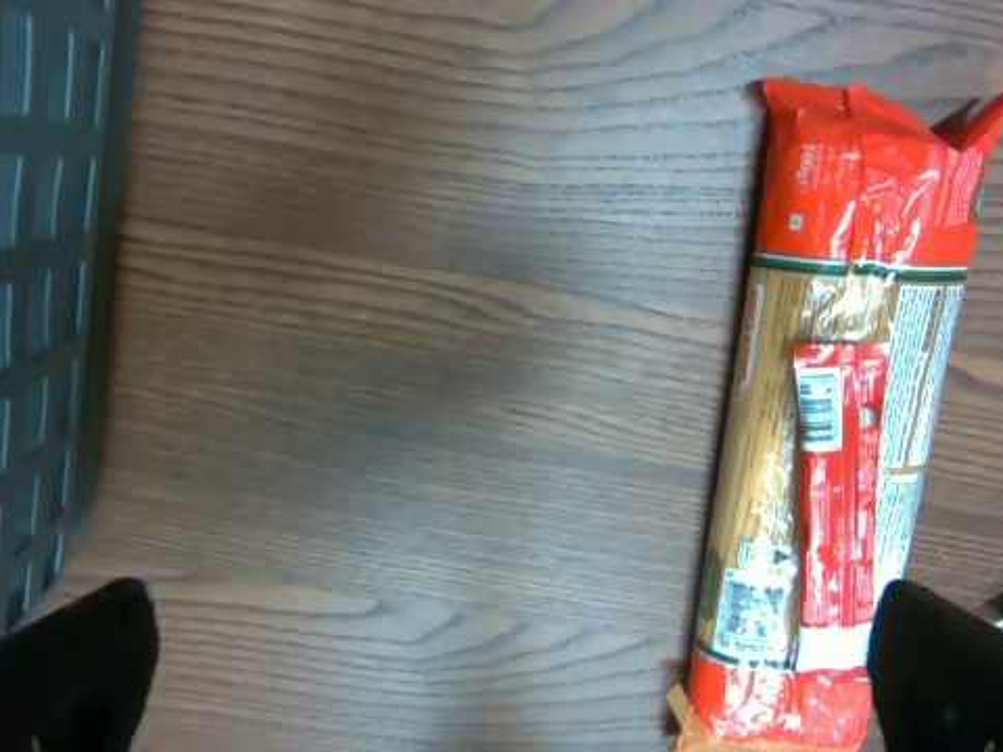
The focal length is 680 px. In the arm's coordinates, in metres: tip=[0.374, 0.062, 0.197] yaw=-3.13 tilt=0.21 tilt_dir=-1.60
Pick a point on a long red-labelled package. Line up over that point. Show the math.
Long red-labelled package: pixel (872, 180)
Where the gripper would land: (495, 339)
Error right in the picture ≈ 0.136 m
Error up in the picture ≈ 0.067 m
Picture right, in the arm's axes = (cos(yaw), sin(yaw)) = (cos(-3.13), sin(-3.13)) = (-1.000, -0.012)
Picture up, in the arm's axes = (-sin(yaw), cos(yaw)) = (0.012, -1.000)
Move = error right × picture right + error up × picture up = 0.136 × (-1.000, -0.012) + 0.067 × (0.012, -1.000) = (-0.135, -0.069) m
New position = tip + move = (0.374, 0.062) + (-0.135, -0.069) = (0.239, -0.007) m
Distance to move = √((-0.135)² + (-0.069)²) = 0.152 m
Lined up before the move (within 0.02 m)? 0.152 ≥ 0.02, so no
